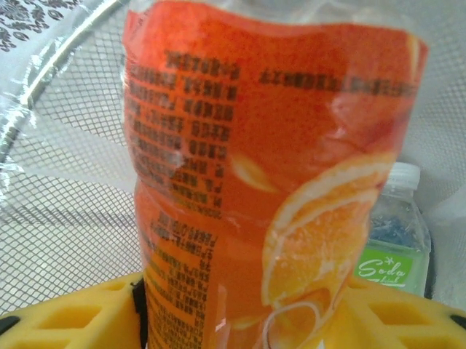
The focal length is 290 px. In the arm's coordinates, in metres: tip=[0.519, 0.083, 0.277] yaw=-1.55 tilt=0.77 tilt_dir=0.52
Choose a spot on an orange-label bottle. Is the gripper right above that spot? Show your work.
Orange-label bottle: at (266, 127)
Spot straight below the gripper: (235, 285)
Error right in the image ≈ 0.027 m
Error up in the image ≈ 0.033 m
Image right, in the arm's axes = (cos(yaw), sin(yaw)) = (cos(-1.55), sin(-1.55)) = (0.021, -1.000)
Image up, in the arm's axes = (-sin(yaw), cos(yaw)) = (1.000, 0.021)
Move = error right · image right + error up · image up = 0.027 · (0.021, -1.000) + 0.033 · (1.000, 0.021) = (0.034, -0.026) m
Goal = tip + move = (0.519, 0.083) + (0.034, -0.026) = (0.553, 0.057) m
Length of the move = √(0.034² + (-0.026)²) = 0.043 m
Lined up (within 0.02 m)? 0.043 ≥ 0.02, so no
